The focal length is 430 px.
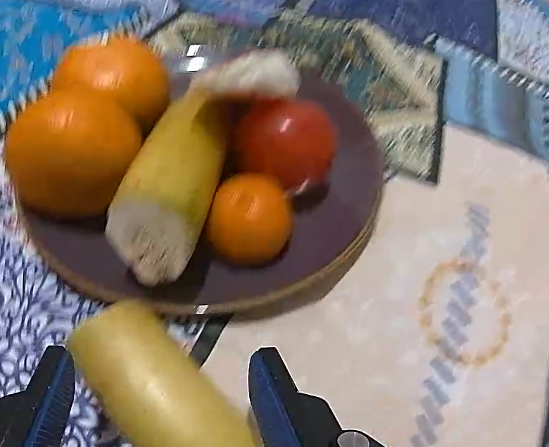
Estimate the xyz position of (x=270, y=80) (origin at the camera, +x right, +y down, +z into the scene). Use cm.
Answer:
(0.0, -6.1, 18.2)

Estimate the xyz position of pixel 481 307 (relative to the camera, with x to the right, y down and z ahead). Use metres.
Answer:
(0.108, 0.039, 0.202)

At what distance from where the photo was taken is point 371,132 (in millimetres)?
235

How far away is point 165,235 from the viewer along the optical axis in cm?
14.6

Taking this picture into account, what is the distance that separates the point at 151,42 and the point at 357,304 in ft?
0.857

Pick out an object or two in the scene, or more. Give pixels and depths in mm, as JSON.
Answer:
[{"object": "brown plate", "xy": [355, 182], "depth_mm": 218}, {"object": "yellow corn cob", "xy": [193, 436], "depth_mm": 118}]

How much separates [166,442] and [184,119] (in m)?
0.135

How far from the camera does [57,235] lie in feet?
0.602

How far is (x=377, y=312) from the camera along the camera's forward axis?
194mm

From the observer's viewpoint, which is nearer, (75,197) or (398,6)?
(75,197)

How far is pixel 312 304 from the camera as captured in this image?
190mm

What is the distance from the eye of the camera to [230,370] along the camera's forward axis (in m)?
0.164

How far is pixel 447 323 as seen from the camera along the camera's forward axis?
7.69 inches

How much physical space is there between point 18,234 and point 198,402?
0.135 metres

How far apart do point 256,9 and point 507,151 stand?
0.833 ft

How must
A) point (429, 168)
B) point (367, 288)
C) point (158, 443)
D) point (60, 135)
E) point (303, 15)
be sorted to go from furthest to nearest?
point (303, 15) > point (429, 168) > point (367, 288) > point (60, 135) > point (158, 443)

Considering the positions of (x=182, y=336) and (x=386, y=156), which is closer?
(x=182, y=336)

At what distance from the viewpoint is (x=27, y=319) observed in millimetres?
162
